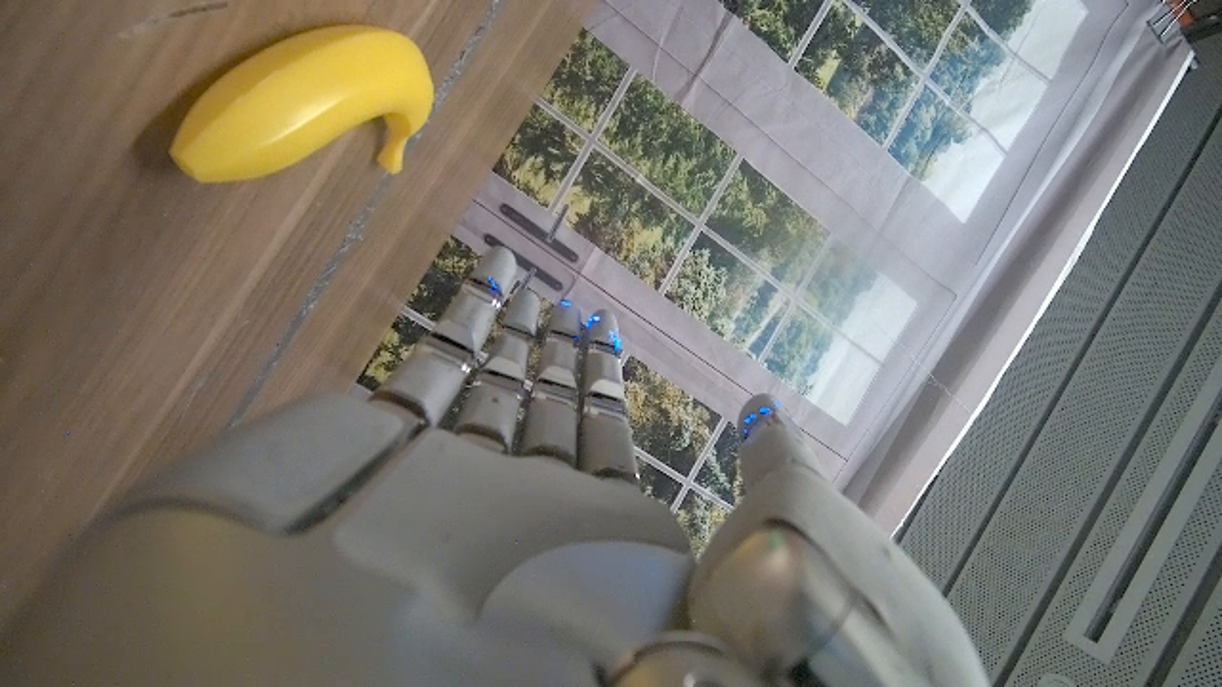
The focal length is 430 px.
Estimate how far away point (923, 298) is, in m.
0.742
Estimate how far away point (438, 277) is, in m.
0.603
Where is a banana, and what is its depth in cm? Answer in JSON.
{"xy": [306, 100], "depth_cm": 17.5}
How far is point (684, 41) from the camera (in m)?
0.631
